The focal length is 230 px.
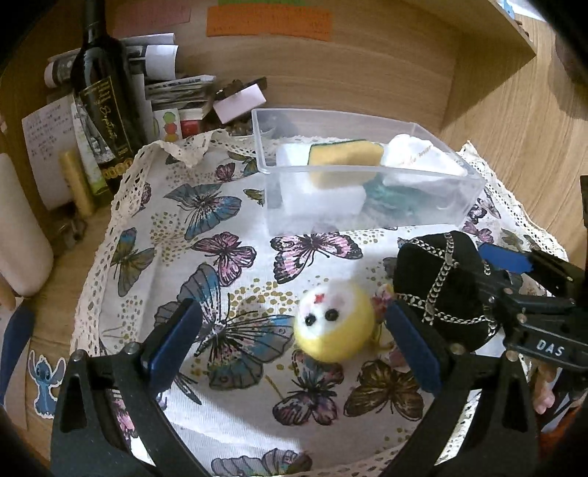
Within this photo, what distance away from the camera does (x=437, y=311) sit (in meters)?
0.112

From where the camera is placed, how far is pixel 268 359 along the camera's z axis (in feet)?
0.402

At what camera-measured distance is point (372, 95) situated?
0.363m

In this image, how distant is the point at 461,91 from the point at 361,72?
252 mm

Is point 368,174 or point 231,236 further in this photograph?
point 231,236

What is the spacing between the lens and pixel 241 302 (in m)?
0.150

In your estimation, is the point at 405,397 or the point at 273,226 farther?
the point at 273,226

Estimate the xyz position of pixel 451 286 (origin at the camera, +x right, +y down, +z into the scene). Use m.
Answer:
(0.107, 0.033, 0.122)

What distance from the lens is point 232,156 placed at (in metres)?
0.278

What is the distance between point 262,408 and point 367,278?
124 mm

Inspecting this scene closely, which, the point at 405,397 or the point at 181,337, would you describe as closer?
the point at 181,337

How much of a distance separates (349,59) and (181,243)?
40.4 centimetres

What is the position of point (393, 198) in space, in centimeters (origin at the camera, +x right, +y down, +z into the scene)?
(9.2, -3.6, 19.2)

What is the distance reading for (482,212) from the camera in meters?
0.265

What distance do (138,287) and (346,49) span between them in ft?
1.496

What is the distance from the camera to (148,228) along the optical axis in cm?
18.6

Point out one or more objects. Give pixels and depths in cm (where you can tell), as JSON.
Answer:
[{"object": "yellow plush ball", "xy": [333, 327], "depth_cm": 10.5}, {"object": "butterfly cloth", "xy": [206, 220], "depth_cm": 20.5}, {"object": "cap", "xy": [441, 279], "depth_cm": 12.7}, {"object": "dark wine bottle", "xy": [103, 92]}, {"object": "box", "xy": [368, 171], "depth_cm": 16.3}]

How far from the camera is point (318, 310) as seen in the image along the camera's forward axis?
0.373 ft
